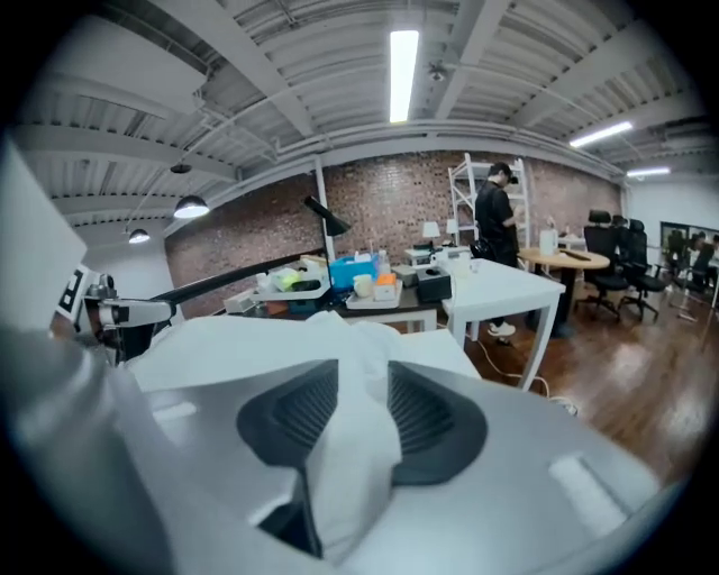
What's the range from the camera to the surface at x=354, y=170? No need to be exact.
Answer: 2.5 metres
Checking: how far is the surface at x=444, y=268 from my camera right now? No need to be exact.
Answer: 0.7 metres
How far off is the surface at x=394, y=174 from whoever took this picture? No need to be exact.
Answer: 2.5 metres
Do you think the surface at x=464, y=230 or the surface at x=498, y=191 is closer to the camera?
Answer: The surface at x=498, y=191
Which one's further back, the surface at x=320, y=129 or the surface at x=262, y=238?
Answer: The surface at x=262, y=238
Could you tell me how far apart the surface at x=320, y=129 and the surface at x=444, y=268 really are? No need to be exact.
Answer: 3.0 metres
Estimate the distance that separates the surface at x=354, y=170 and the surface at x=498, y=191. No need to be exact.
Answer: 2.2 metres
